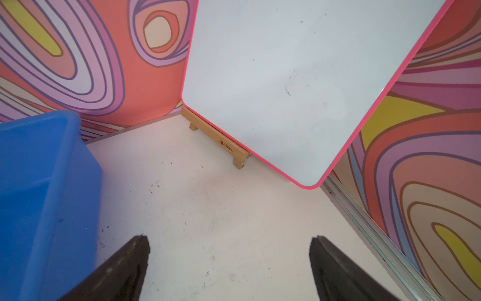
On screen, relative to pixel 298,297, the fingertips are higher.
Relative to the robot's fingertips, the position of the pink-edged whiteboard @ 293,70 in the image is higher.
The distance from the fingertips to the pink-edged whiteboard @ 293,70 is 248 millimeters.
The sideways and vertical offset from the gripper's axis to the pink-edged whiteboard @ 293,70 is 90 millimeters right and 74 millimeters up.
